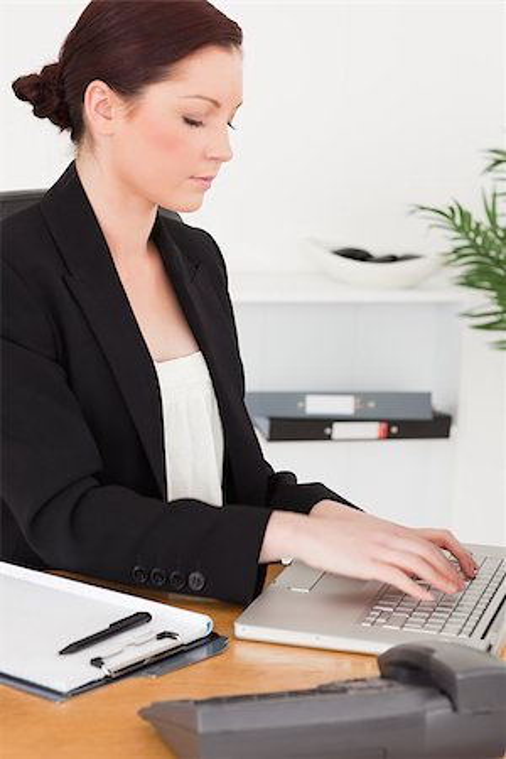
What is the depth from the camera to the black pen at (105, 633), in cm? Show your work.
Edge pixels: (58, 653), (150, 614)
Real size across the line of sight ≈ 8.7 cm
Apparent size = sqrt((150 - 58)^2 + (653 - 614)^2) = 100 px
Focal length ≈ 2020 px
Depth = focal length * real size / apparent size = 2020 * 8.7 / 100 = 175.7 cm
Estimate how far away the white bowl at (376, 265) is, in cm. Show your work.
Edge pixels: (310, 252), (442, 267)
Real size across the line of sight ≈ 21.9 cm
Apparent size = sqrt((442 - 310)^2 + (267 - 252)^2) = 133 px
Depth = focal length * real size / apparent size = 2020 * 21.9 / 133 = 332.6 cm
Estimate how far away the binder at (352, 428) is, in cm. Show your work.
Edge pixels: (256, 429), (451, 425)
Real size across the line of sight ≈ 32.3 cm
Apparent size = sqrt((451 - 256)^2 + (429 - 425)^2) = 195 px
Depth = focal length * real size / apparent size = 2020 * 32.3 / 195 = 334.6 cm
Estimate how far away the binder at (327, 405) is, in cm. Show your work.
Edge pixels: (246, 405), (432, 405)
Real size across the line of sight ≈ 30.9 cm
Apparent size = 432 - 246 = 186 px
Depth = focal length * real size / apparent size = 2020 * 30.9 / 186 = 335.6 cm
